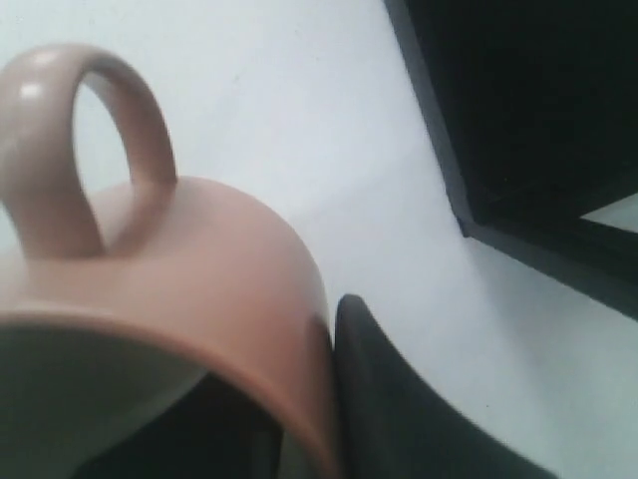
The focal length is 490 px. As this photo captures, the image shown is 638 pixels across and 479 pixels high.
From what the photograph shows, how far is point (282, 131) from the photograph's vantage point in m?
0.207

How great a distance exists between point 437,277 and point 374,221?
38mm

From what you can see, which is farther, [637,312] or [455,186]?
[455,186]

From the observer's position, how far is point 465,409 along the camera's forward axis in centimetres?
22.2

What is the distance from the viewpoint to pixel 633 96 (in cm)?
20.5

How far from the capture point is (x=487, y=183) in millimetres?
199

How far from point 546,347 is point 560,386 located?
0.019 metres

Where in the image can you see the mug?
(199, 259)

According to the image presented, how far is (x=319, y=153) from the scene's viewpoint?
0.685 feet

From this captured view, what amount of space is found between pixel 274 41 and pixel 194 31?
0.032 meters

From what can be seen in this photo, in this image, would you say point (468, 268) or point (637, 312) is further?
point (468, 268)

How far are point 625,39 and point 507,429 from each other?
17.5 centimetres

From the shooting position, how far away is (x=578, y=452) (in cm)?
22.8

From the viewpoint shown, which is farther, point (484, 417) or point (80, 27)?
point (484, 417)

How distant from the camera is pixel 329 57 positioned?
0.678 feet

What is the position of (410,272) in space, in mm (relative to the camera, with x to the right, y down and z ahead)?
(40, 24, 216)

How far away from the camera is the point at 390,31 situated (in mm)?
208

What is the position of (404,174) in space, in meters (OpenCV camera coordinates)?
(0.037, -0.019, 0.212)
